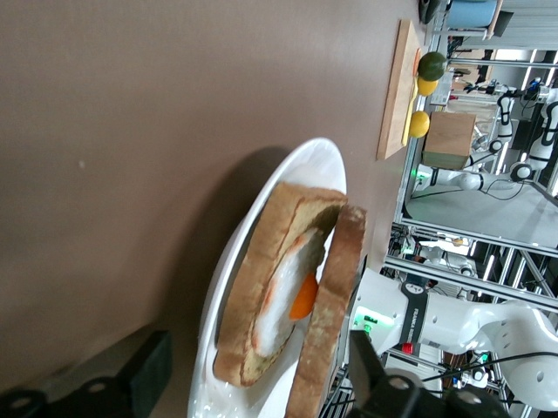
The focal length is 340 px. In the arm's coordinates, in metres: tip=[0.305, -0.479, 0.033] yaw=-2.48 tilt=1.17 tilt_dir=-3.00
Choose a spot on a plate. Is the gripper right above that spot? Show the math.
Plate: at (315, 165)
Going straight down, the gripper lands at: (202, 317)
Error right in the image: about 0.104 m
Error up in the image: about 0.049 m
Image right, in the arm's axes = (cos(yaw), sin(yaw)) = (cos(-2.48), sin(-2.48)) = (-0.789, -0.614)
Image up, in the arm's axes = (-sin(yaw), cos(yaw)) = (0.614, -0.789)
Move = error right * image right + error up * image up = 0.104 * (-0.789, -0.614) + 0.049 * (0.614, -0.789) = (-0.052, -0.103) m
Goal = tip + move = (0.305, -0.479) + (-0.052, -0.103) = (0.253, -0.582) m
Length of the move = sqrt((-0.052)^2 + (-0.103)^2) = 0.115 m
Lined up (within 0.02 m)? 0.115 >= 0.02, so no
